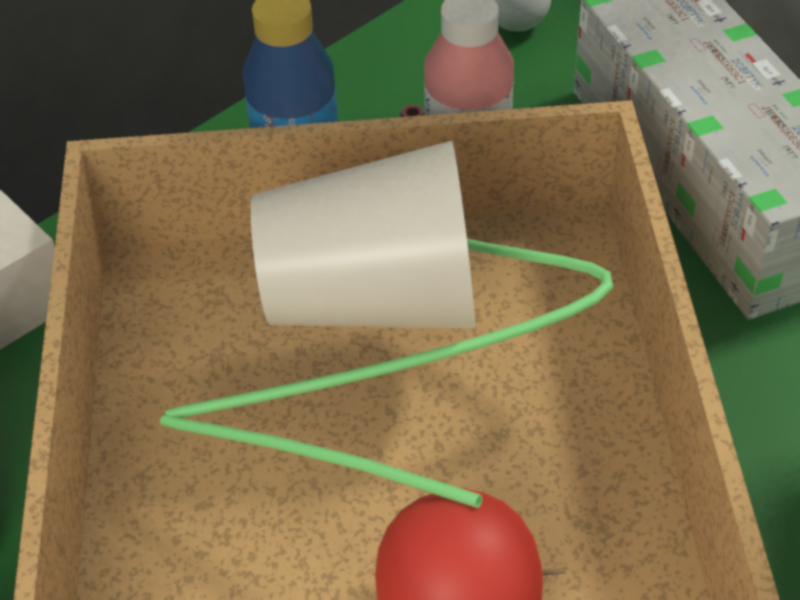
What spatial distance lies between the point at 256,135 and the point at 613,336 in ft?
0.705

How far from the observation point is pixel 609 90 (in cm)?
81.8

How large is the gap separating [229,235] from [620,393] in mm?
237

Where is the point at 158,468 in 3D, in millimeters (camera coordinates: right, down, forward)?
(-118, 82, 684)

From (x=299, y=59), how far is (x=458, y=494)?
0.262 metres

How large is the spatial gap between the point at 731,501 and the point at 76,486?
298 millimetres

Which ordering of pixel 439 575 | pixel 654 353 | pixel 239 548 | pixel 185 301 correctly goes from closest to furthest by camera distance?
1. pixel 439 575
2. pixel 239 548
3. pixel 654 353
4. pixel 185 301

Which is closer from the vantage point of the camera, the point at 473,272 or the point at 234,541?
the point at 234,541

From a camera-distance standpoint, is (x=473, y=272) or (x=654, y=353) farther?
(x=473, y=272)

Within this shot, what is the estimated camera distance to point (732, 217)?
723 millimetres

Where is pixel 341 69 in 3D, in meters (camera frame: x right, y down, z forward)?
(-0.037, -0.146, 0.890)

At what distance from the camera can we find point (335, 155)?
750 millimetres

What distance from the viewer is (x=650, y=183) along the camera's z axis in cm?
70.5

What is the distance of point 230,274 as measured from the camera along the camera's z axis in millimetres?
770

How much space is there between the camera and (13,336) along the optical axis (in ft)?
2.438

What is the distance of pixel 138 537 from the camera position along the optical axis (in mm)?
658

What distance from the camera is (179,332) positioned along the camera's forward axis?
74.2cm

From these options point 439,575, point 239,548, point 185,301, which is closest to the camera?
point 439,575

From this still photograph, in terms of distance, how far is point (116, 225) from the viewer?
775 millimetres

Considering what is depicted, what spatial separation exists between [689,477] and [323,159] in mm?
257

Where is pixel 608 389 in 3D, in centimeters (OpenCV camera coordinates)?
(10.6, 4.5, 71.0)

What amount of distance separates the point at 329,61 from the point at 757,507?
315 millimetres

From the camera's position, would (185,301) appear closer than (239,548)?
No
